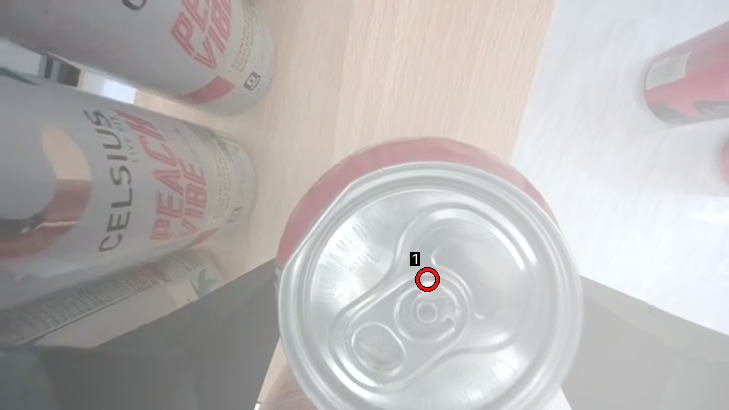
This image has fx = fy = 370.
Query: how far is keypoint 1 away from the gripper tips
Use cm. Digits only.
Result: 3.7
